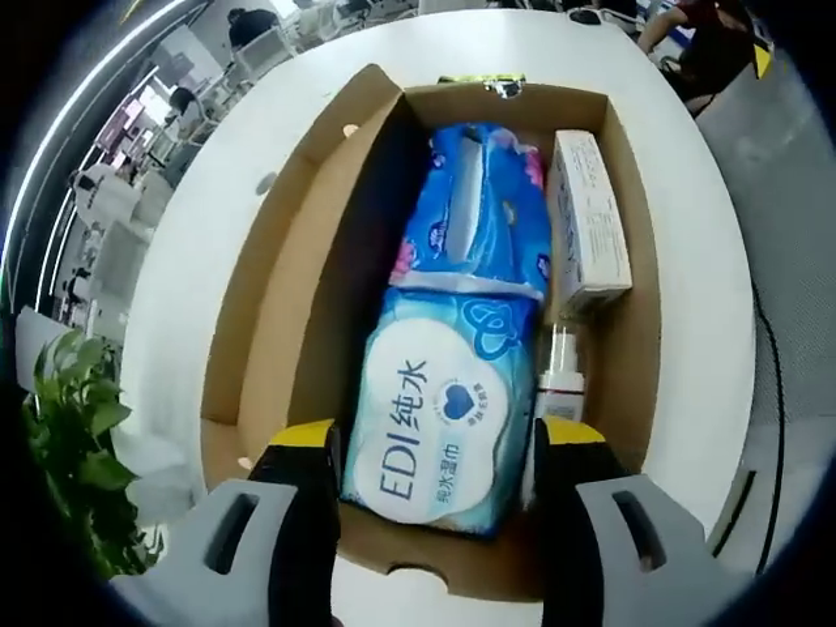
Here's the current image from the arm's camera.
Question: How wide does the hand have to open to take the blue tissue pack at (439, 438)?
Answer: Approximately 8.1 cm.

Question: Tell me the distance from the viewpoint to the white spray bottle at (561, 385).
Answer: Approximately 13.9 cm.

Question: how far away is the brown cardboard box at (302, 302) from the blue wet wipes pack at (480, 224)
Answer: Approximately 10.4 cm.

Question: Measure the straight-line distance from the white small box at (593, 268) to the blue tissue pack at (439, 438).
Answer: Approximately 11.0 cm.

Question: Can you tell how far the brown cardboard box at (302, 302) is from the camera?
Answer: Approximately 13.8 cm.

